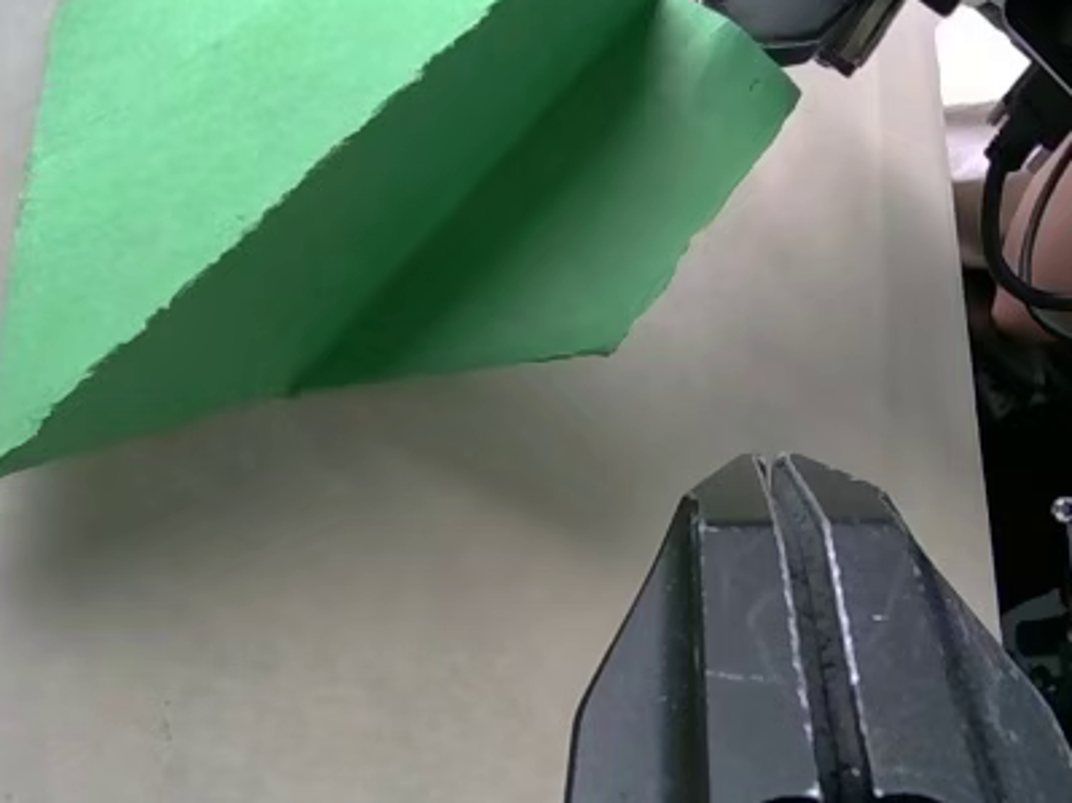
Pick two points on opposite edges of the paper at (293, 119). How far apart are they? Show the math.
Actual size ~ 12.2 cm
Opposite edges: (30, 174), (735, 27)
Size in the image = sqrt((735 - 30)**2 + (174 - 27)**2) = 720 px
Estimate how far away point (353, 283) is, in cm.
16.2
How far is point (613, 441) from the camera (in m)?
0.213
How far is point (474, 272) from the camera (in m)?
0.183
